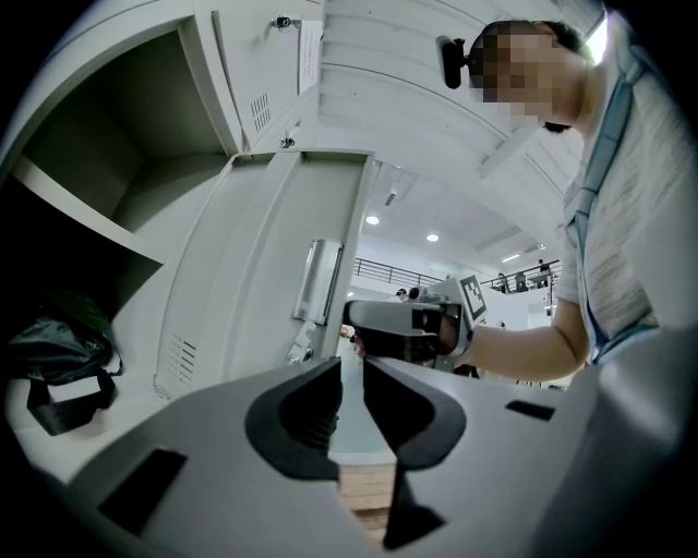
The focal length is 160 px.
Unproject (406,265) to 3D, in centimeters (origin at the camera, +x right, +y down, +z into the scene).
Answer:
(217.7, -52.5, 616.8)

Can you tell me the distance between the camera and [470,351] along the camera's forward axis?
0.169m

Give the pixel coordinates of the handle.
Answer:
(315, 281)

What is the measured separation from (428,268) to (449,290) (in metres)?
6.739

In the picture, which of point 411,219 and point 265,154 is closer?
point 265,154

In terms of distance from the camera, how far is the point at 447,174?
1347mm

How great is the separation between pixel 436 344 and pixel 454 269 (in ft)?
23.802

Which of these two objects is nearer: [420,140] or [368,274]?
[420,140]

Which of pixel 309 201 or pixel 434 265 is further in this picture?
pixel 434 265

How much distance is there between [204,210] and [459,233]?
21.012 ft

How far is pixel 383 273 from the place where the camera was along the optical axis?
6.083 metres

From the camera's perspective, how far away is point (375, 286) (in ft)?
19.400

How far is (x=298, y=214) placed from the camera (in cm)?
19.4

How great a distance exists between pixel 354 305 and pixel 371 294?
575.8cm

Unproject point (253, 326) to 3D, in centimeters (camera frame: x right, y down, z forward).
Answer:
(-9.9, 4.9, 15.1)

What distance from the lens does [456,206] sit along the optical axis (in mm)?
4120

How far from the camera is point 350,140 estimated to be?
123.1 cm

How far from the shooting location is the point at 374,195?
15.132 ft
